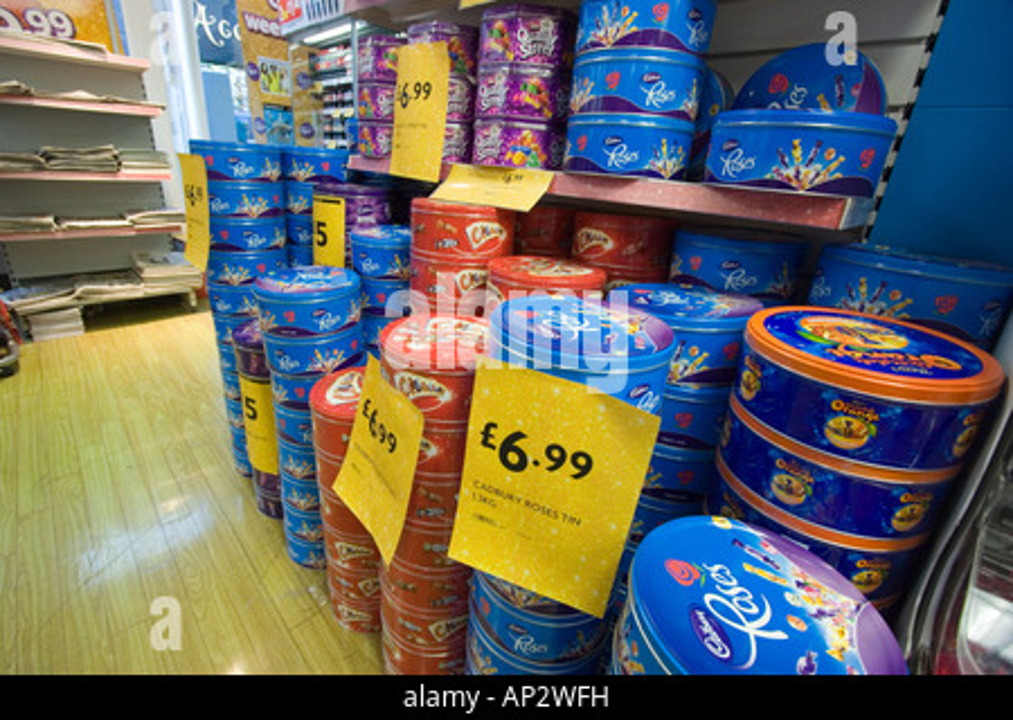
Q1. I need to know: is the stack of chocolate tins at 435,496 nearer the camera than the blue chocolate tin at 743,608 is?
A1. nope

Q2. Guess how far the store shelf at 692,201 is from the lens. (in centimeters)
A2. 88 centimeters

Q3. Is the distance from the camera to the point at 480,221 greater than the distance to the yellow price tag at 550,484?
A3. yep

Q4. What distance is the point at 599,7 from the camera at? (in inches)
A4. 36 inches

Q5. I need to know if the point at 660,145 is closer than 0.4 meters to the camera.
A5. nope

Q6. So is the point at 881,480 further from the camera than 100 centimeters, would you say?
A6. nope

